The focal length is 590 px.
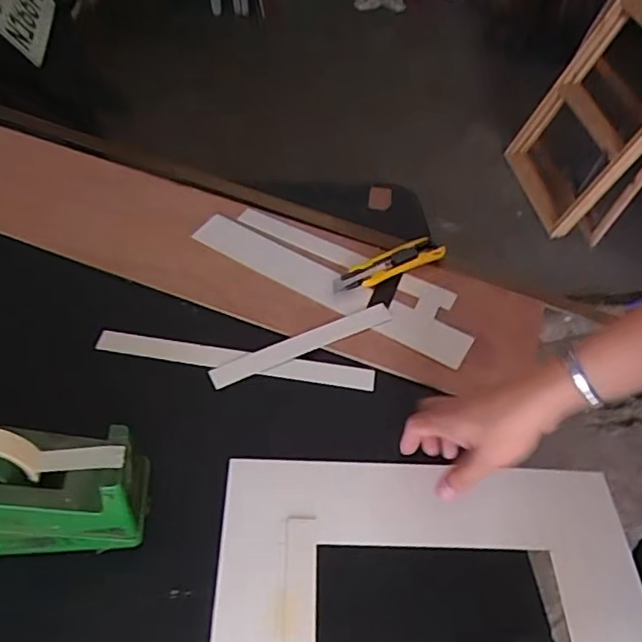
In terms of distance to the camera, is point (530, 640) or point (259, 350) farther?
point (259, 350)

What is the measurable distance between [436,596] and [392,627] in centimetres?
4.6

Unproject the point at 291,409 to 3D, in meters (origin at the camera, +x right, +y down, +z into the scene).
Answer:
(-0.030, 0.091, 0.606)

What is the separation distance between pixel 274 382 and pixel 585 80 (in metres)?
1.899

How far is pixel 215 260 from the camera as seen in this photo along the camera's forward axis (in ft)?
2.328

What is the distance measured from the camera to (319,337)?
2.128 ft

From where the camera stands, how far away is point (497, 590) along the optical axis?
1.643 feet

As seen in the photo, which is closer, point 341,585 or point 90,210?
point 341,585

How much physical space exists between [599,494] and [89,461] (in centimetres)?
45.3

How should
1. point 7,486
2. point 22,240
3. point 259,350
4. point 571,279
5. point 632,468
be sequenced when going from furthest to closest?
point 571,279 > point 632,468 > point 22,240 > point 259,350 > point 7,486

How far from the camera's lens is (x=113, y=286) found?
27.49 inches

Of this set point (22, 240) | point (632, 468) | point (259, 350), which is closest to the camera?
point (259, 350)

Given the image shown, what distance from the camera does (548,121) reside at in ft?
6.898

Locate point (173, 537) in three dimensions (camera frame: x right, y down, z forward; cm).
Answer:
(-12.7, 18.6, 50.6)

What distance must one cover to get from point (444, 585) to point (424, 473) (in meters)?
0.099

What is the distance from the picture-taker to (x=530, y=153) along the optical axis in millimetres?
2173

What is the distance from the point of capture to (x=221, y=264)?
707mm

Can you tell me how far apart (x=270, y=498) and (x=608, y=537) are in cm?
30.8

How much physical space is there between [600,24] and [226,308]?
1.790 m

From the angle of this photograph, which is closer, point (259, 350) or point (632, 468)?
point (259, 350)

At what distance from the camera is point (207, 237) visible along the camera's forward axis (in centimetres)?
73.2

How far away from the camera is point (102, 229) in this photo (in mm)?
716

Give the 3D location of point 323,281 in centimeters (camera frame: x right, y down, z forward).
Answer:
(0.3, -4.7, 69.3)
